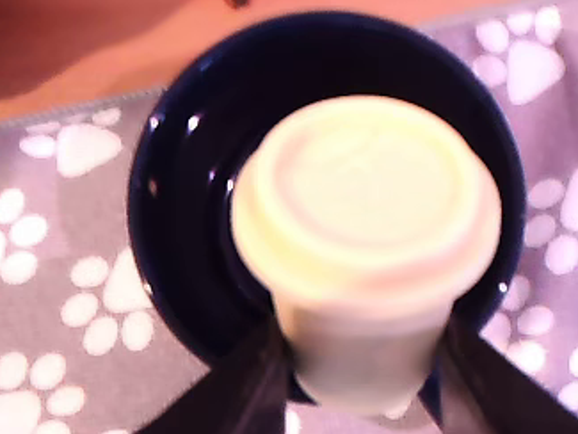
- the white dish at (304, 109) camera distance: No white dish visible.
- proximity winner point (319, 54) vs point (415, 292): Point (415, 292).
